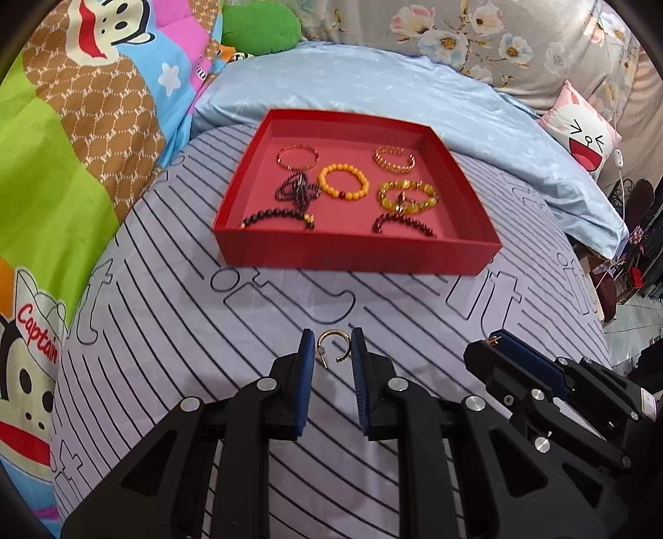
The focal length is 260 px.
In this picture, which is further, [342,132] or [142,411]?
[342,132]

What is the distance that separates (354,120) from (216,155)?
0.664 feet

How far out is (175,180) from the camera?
10.68 inches

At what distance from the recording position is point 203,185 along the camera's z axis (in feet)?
0.879

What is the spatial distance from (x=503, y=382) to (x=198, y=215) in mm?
287

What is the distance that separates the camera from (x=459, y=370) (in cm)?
17.7

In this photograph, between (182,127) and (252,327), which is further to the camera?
(182,127)

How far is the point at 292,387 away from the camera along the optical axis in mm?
79

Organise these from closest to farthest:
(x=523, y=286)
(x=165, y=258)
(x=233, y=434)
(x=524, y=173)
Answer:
1. (x=233, y=434)
2. (x=165, y=258)
3. (x=523, y=286)
4. (x=524, y=173)

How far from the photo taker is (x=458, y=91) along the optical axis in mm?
611

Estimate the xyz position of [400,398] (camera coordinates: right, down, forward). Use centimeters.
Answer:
(2.2, 4.0, 7.0)

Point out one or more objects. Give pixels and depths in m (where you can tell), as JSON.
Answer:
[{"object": "cartoon-face pillow", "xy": [584, 133]}, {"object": "red tray", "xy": [356, 259], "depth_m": 0.202}, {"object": "light blue cover", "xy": [414, 91], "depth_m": 0.481}, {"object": "colourful cartoon quilt", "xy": [62, 145]}, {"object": "small gold hoop earring", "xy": [330, 332]}]

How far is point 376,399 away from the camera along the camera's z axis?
0.074m

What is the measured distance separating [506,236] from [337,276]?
0.764 feet

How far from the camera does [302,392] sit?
7.9 centimetres

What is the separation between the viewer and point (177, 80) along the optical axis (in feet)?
0.902

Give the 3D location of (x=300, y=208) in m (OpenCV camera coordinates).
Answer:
(-0.032, -0.063, 0.255)

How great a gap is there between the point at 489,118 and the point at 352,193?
54.9 cm
